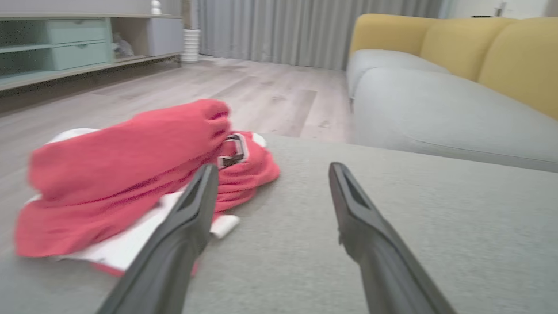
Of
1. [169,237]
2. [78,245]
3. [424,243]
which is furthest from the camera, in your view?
[424,243]

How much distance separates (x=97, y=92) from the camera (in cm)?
186.7

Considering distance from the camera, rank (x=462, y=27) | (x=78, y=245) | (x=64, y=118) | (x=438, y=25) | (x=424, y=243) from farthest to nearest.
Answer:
1. (x=438, y=25)
2. (x=462, y=27)
3. (x=64, y=118)
4. (x=424, y=243)
5. (x=78, y=245)

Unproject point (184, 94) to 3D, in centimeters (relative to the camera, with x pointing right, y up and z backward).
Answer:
(-67.9, 45.2, -199.9)

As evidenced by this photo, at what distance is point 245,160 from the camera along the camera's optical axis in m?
0.283

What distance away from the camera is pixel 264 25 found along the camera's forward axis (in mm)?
3532

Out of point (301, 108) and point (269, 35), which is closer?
point (301, 108)

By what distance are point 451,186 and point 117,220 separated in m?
0.367

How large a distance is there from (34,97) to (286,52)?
8.930ft

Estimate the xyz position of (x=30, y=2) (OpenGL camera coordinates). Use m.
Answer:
(-1.586, 0.991, -1.655)

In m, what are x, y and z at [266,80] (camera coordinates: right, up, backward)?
(-0.119, 0.736, -2.666)

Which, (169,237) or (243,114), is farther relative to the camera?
(243,114)

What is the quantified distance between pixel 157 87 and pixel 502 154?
2134 millimetres

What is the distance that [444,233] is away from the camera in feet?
0.878

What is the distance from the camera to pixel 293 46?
357.1 centimetres

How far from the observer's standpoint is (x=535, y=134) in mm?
648

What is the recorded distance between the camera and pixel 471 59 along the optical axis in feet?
5.082

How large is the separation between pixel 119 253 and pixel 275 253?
118 millimetres

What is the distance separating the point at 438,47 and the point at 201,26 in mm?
2905

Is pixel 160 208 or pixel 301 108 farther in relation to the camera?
pixel 301 108

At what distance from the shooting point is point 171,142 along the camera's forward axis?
0.778 ft

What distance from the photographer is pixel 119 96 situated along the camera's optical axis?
5.966ft

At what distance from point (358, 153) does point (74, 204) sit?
0.361m
